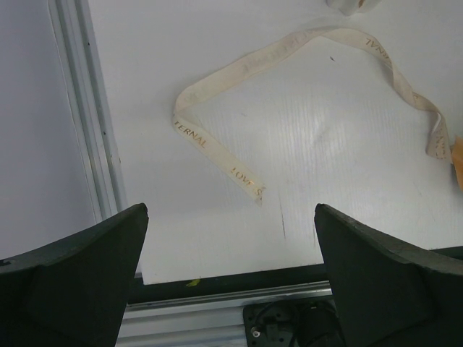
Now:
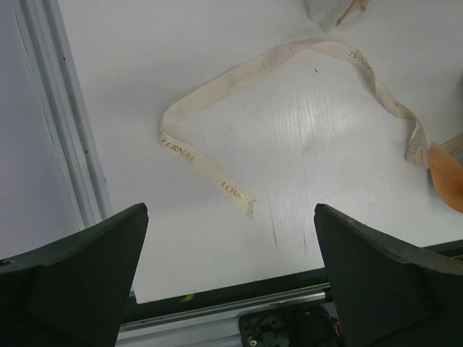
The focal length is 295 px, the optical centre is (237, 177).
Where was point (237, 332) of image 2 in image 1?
[241, 322]
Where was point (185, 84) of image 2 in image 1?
[200, 69]
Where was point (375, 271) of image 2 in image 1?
on the gripper
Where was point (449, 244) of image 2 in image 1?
out of view
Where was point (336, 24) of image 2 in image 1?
[354, 12]
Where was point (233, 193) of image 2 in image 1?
[243, 179]
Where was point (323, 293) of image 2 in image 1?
[330, 289]
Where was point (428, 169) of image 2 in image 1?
[452, 164]
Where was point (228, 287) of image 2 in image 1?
[234, 275]
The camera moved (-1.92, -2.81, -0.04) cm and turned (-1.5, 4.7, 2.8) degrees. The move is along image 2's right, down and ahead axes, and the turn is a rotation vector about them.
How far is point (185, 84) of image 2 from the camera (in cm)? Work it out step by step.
Match in image 1: (200, 69)
Lens distortion: small
Corrected for the turn = (200, 69) rotated by (1.5, -4.7, -2.8) degrees = (169, 61)
Shift in y = 61 - 84 = -23 px
Pixels from centre = 61 - 177 = -116 px
Depth = (focal length · move down - pixels from centre · move ahead) / shift = (295 · (-2.81) - (-116) · (-0.04)) / (-23) = (-828.95 - 4.64) / (-23) = -833.59 / (-23) = 36.2 cm
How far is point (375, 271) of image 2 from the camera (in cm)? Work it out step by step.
Match in image 1: it moves with the camera, so can't triangulate
Depth by eye ≈ 9.0 cm
